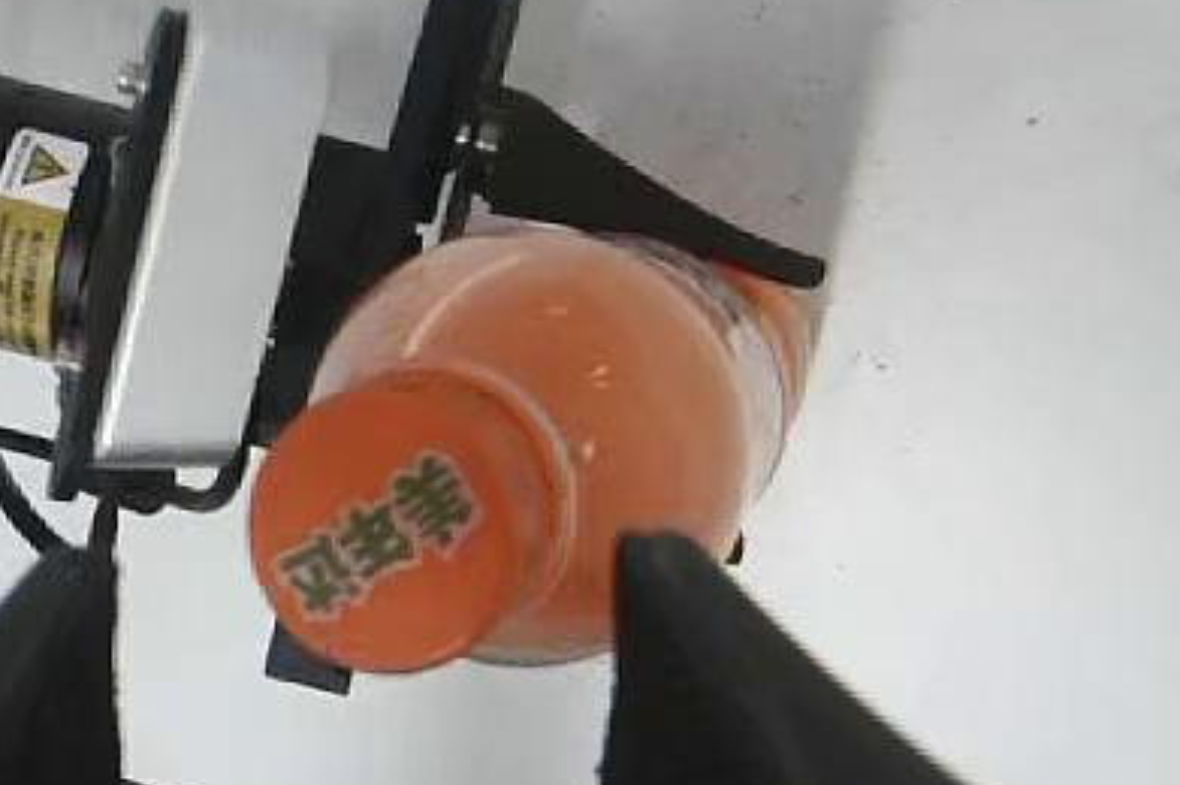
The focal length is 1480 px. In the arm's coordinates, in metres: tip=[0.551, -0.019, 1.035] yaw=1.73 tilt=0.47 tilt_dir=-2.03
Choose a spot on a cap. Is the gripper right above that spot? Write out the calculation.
Cap: at (387, 520)
Going straight down, the gripper lands at: (454, 567)
Offset right in the image ≈ -0.008 m
Offset up in the image ≈ 0.003 m
Image right, in the arm's axes = (cos(yaw), sin(yaw)) = (cos(1.73), sin(1.73)) = (-0.159, 0.987)
Image up, in the arm's axes = (-sin(yaw), cos(yaw)) = (-0.987, -0.159)
Move = offset right * image right + offset up * image up = -0.008 * (-0.159, 0.987) + 0.003 * (-0.987, -0.159) = (-0.002, -0.008) m
New position = tip + move = (0.551, -0.019) + (-0.002, -0.008) = (0.549, -0.027) m
Distance to move = sqrt((-0.002)^2 + (-0.008)^2) = 0.008 m
Lined up (within 0.02 m)? 0.008 < 0.02, so yes
